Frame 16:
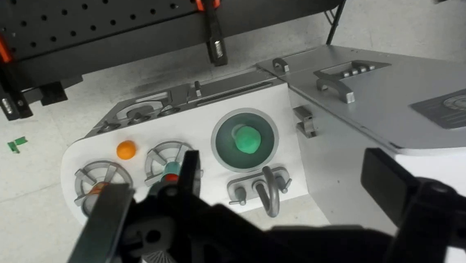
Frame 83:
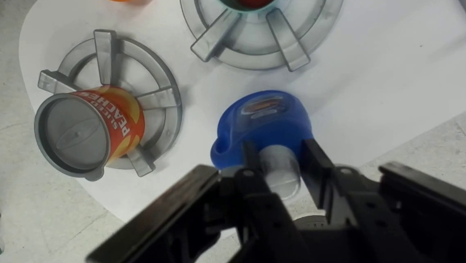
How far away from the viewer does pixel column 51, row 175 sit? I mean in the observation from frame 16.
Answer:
Around 115.3 cm.
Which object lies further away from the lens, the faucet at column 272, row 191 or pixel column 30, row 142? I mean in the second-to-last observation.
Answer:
Pixel column 30, row 142.
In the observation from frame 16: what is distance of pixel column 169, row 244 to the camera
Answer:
Around 11.6 cm.
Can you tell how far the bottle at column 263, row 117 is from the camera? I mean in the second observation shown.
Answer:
Around 18.7 cm.
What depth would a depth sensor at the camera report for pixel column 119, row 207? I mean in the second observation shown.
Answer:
Around 33.7 cm.
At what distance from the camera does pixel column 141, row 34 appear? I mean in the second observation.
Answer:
Around 27.4 cm.
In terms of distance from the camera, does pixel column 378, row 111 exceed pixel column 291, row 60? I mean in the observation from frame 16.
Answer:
No.
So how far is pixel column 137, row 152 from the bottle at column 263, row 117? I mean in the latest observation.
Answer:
Around 15.1 cm.
